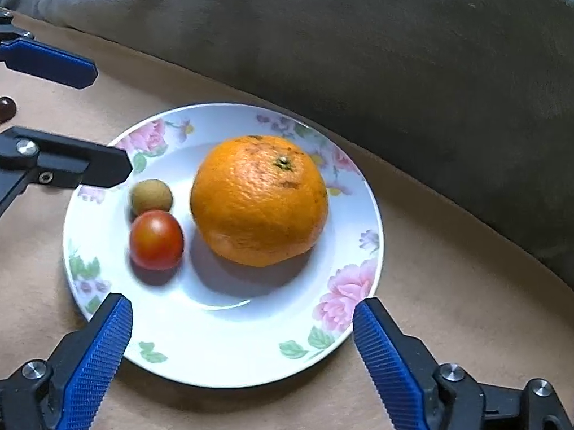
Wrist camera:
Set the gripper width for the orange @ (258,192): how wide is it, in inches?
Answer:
2.7
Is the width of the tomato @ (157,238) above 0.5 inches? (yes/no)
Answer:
yes
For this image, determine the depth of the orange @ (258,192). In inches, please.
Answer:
6.3
